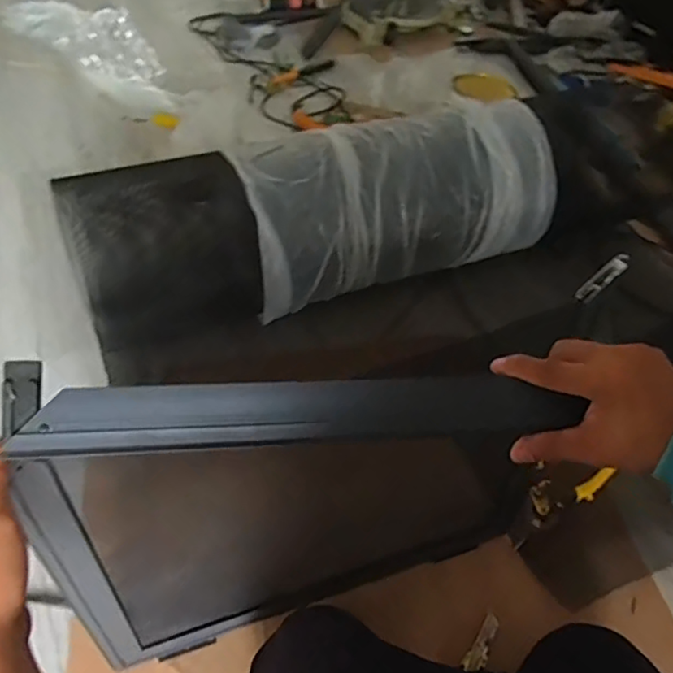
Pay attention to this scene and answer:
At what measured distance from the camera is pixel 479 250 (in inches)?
48.40

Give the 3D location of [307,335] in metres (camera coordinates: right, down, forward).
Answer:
(-0.057, -0.002, 1.170)

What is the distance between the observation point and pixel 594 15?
2.274m

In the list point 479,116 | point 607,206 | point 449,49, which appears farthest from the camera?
point 449,49

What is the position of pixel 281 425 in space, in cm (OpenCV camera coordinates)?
(-3.7, 6.0, 40.0)

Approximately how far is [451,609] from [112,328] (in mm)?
742

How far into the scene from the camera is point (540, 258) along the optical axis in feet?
4.137

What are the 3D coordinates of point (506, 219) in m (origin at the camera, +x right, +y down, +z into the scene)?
(0.333, -0.228, 1.153)

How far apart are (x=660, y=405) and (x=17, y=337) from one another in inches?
43.03

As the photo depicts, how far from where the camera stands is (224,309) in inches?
45.28

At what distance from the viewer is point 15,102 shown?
1718mm

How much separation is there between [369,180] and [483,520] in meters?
0.608

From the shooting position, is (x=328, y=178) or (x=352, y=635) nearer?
(x=352, y=635)

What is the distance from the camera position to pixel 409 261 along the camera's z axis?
113.7 cm

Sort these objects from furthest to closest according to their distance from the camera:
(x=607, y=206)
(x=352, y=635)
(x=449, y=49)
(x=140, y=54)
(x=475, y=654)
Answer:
1. (x=449, y=49)
2. (x=140, y=54)
3. (x=607, y=206)
4. (x=475, y=654)
5. (x=352, y=635)

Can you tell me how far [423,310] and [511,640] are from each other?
23.55 inches

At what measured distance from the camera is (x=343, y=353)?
1.178 meters

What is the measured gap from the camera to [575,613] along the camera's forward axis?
2.791 feet

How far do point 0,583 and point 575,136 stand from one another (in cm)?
186.2

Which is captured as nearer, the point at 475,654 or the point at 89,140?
the point at 475,654

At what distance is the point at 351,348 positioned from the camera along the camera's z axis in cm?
117.8

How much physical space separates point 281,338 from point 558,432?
78.7cm

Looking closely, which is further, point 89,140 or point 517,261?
point 89,140
